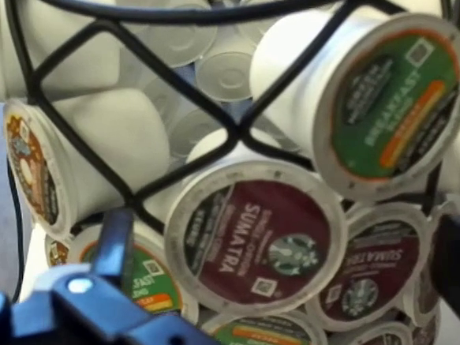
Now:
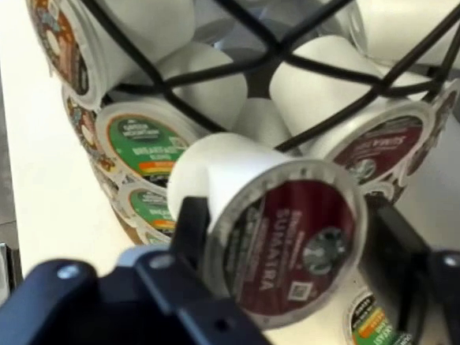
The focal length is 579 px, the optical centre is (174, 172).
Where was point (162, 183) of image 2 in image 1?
hidden
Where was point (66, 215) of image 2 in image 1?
out of view
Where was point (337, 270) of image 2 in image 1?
moved
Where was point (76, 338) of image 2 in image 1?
on the gripper
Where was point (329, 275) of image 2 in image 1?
moved
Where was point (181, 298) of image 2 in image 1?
on the gripper
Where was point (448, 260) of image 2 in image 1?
on the gripper
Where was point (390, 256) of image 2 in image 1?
on the gripper
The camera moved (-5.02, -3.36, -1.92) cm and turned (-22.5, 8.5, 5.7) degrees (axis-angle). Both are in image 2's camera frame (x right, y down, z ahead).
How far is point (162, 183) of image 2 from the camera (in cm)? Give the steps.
In image 1: hidden, so can't triangulate
Depth by eye: about 22.8 cm
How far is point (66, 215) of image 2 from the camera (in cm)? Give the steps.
In image 1: out of view, so can't triangulate
Depth by eye: about 39.8 cm
